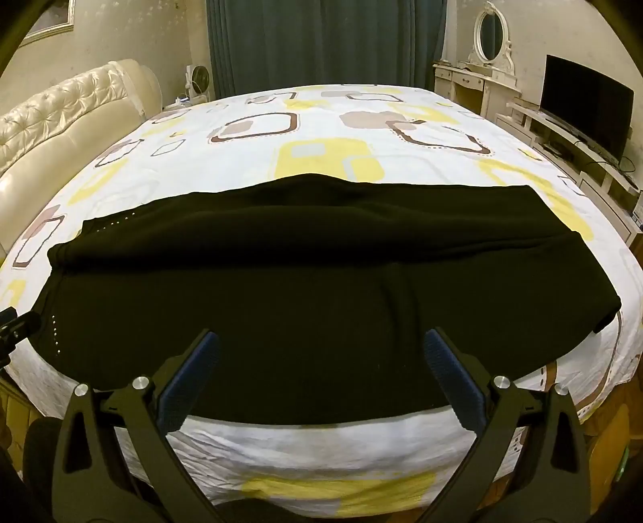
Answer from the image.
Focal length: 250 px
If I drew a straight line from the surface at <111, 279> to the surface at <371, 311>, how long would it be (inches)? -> 11.7in
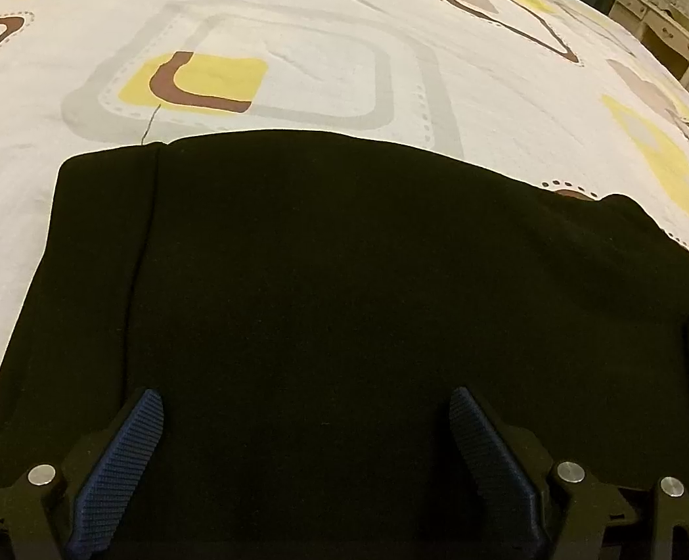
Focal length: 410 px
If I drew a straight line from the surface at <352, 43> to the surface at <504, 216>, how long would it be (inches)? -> 8.1in
